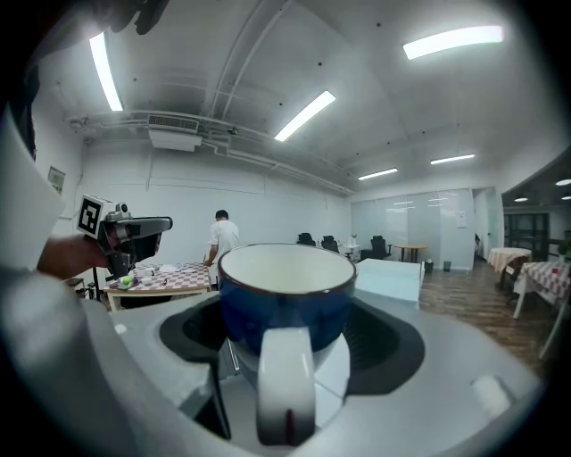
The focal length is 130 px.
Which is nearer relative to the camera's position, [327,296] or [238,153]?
[327,296]

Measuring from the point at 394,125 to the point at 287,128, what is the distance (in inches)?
114.71

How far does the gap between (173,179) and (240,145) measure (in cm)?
171.9

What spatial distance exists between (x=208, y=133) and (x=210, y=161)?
0.70 meters

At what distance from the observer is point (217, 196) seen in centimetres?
284.3

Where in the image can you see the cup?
[286, 294]

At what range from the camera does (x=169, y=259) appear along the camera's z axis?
2.27m

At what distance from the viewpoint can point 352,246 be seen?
3.52m

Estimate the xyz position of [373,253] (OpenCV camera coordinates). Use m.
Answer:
(3.173, 0.932, 4.320)

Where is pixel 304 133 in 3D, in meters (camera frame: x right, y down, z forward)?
(0.521, -2.573, 3.199)

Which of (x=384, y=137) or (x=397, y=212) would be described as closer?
(x=384, y=137)

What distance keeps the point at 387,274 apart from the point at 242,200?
3.15 metres

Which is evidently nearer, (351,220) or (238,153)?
(238,153)

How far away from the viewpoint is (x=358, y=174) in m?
4.99

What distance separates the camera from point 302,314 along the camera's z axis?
0.228 ft

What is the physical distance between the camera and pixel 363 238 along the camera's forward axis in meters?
5.08

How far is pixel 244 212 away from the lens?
3.21m

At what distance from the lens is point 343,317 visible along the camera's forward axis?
7.7 centimetres
